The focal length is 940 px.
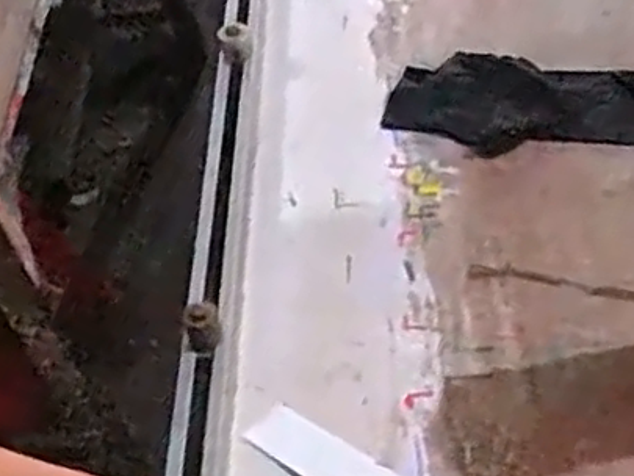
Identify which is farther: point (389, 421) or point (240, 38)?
point (240, 38)

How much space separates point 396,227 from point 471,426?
20.3 centimetres

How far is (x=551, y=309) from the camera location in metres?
0.709

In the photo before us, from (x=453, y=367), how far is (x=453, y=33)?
438 millimetres

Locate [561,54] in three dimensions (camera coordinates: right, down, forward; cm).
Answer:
(25.2, -18.9, 97.8)

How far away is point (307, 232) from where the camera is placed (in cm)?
79.4

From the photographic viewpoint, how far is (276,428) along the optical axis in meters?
0.670

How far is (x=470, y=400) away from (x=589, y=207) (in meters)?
0.217

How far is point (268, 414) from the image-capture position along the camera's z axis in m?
0.676

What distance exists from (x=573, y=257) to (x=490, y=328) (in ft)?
0.323

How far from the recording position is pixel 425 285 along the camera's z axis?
0.738 meters

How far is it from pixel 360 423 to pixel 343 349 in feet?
0.234

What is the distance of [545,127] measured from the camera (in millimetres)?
850

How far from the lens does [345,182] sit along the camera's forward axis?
827 millimetres

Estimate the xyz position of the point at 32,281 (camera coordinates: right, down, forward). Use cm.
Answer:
(-35.1, 5.4, 116.3)

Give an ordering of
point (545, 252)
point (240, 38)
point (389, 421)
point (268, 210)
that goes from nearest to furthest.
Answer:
point (389, 421) < point (545, 252) < point (268, 210) < point (240, 38)

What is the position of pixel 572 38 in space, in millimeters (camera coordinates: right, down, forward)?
(262, -204, 973)

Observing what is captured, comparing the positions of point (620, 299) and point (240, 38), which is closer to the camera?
point (620, 299)

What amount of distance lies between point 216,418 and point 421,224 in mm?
240

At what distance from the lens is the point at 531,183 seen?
80.8cm

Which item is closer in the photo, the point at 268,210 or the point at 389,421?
the point at 389,421

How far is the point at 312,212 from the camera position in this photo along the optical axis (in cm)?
81.7

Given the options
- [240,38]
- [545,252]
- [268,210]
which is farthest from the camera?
[240,38]
